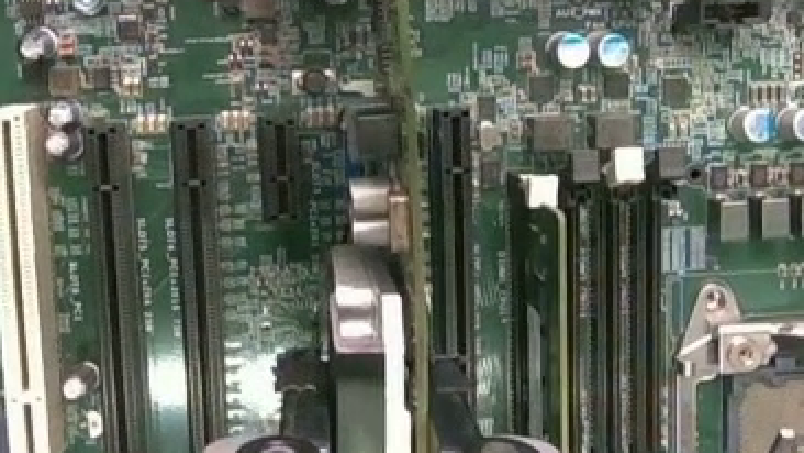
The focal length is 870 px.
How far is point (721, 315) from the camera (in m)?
0.217
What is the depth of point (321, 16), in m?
0.207
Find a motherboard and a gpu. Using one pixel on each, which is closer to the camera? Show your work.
Motherboard: at (222, 34), depth ≈ 20.6 cm
Gpu: at (367, 388), depth ≈ 13.2 cm
Comparison: 13.2 < 20.6
Closer to the camera: gpu
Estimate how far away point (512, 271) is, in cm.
21.3
